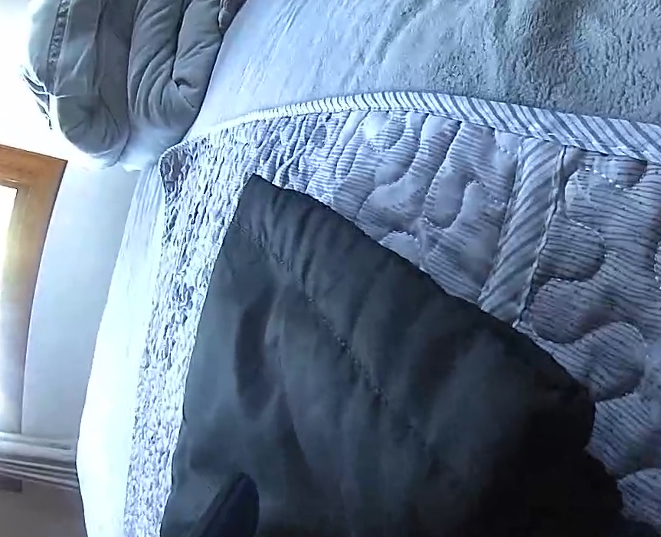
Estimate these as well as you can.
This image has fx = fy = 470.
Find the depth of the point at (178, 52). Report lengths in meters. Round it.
roughly 0.79 meters
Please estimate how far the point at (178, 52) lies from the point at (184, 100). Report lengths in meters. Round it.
roughly 0.11 meters
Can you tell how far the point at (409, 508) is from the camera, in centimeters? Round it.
roughly 9 centimeters
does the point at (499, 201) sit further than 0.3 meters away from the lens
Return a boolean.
false
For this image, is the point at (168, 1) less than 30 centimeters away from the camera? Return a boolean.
false
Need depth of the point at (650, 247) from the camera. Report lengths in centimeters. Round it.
roughly 10 centimeters
